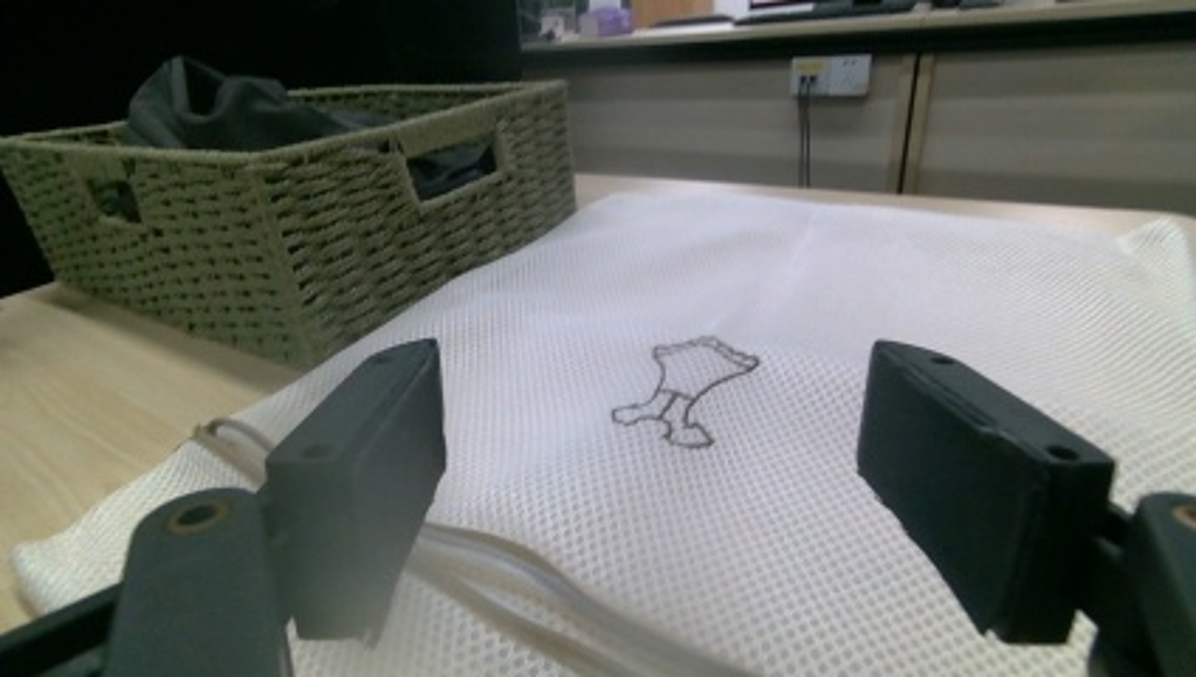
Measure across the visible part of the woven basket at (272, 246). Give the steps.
Physical span ≈ 43.0 cm
Edges: (54, 268), (570, 185)
Span in the image = sqrt((570 - 54)^2 + (268 - 185)^2) = 523 px
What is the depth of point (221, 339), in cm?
38.4
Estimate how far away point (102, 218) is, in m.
0.418
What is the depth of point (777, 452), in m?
0.235
